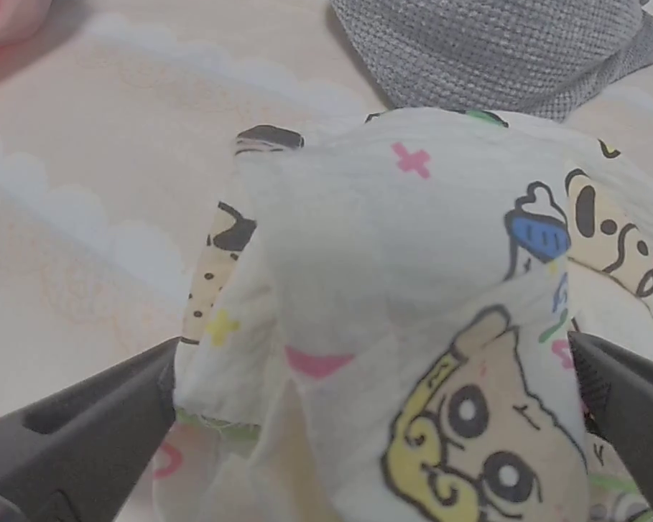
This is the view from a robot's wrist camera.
Question: What distance is point (48,146) from the camera at, in cm? Digits only.
Answer: 12

Question: Which is at a greater distance from the camera, point (49,204) or point (214,70)?
Answer: point (214,70)

Question: Q: distance between point (436,65) and point (214,70), in cm? Digits only.
Answer: 9

Question: What's the depth to point (44,125), in cm? Digits only.
Answer: 12

Question: Could you check if point (54,156) is closer to the camera than 5.1 cm? (yes/no)
Answer: no

Question: I'd like to know the distance between point (44,125) and point (238,11). (Unit: cm) Digits only.
Answer: 10

Question: Camera-to-point (238,11) range, in cm? Digits only.
Answer: 15

Question: How far is point (436,65) from where the picture was taken, in cm? Digits only.
Answer: 10

